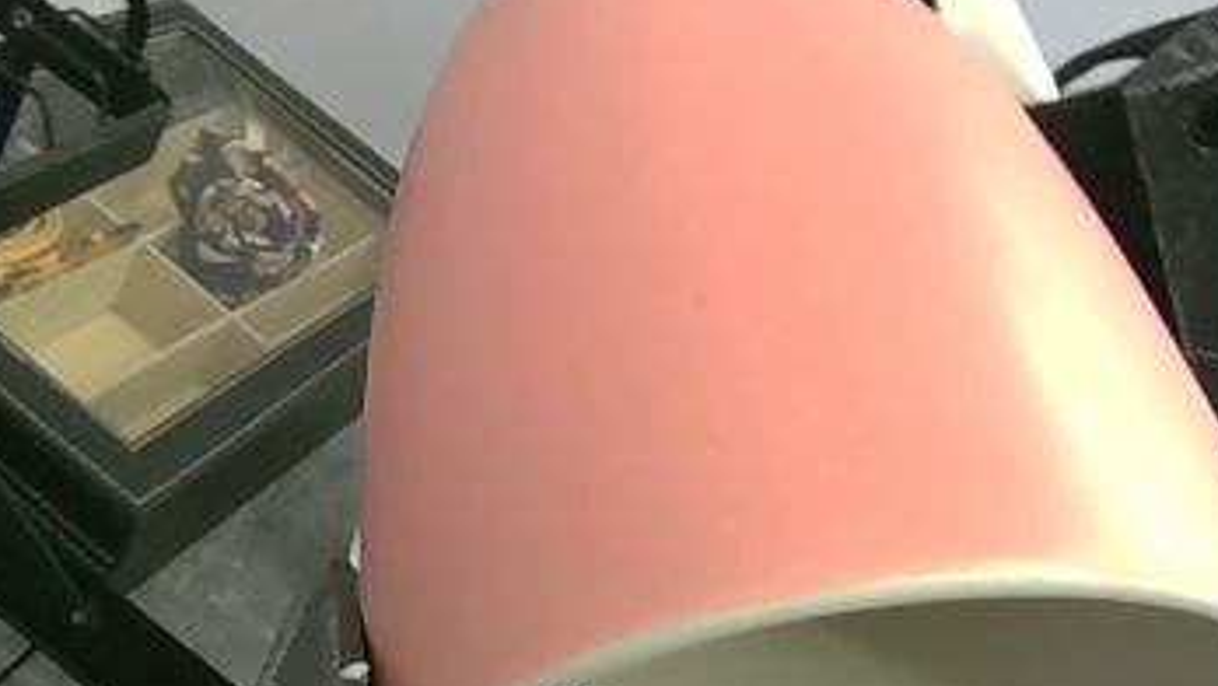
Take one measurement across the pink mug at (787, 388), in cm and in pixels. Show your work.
Real span: about 7.4 cm
Edges: (371, 372), (1207, 405)
Span in the image = sqrt((1207 - 371)^2 + (405 - 372)^2) = 837 px
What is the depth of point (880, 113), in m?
0.126
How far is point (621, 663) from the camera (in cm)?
9.3
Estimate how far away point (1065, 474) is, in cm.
9.7
